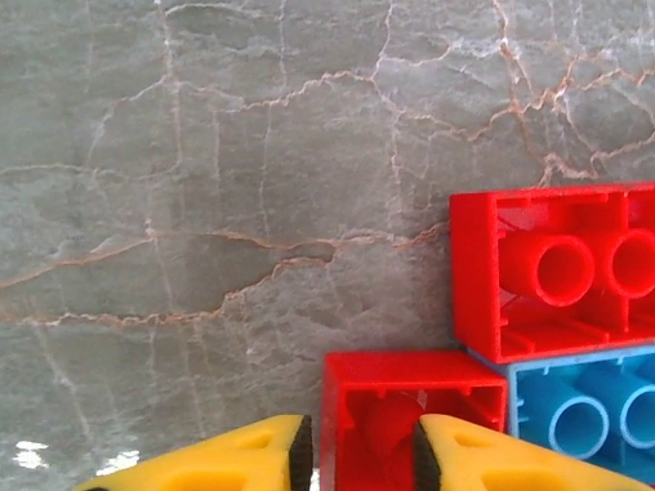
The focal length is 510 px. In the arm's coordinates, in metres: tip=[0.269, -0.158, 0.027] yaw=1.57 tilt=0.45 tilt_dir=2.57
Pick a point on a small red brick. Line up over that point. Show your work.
Small red brick: at (393, 456)
Spot straight below the gripper: (361, 438)
Offset right in the picture ≈ 0.005 m
Offset up in the picture ≈ -0.002 m
Picture right, in the arm's axes = (cos(yaw), sin(yaw)) = (cos(1.57), sin(1.57)) = (0.001, 1.000)
Picture up, in the arm's axes = (-sin(yaw), cos(yaw)) = (-1.000, 0.001)
Move = offset right · picture right + offset up · picture up = 0.005 · (0.001, 1.000) + (-0.002) · (-1.000, 0.001) = (0.002, 0.005) m
Goal = tip + move = (0.269, -0.158) + (0.002, 0.005) = (0.271, -0.153) m
Distance to move = √(0.002² + 0.005²) = 0.005 m
Lined up before moving (within 0.02 m)? 0.005 < 0.02, so yes
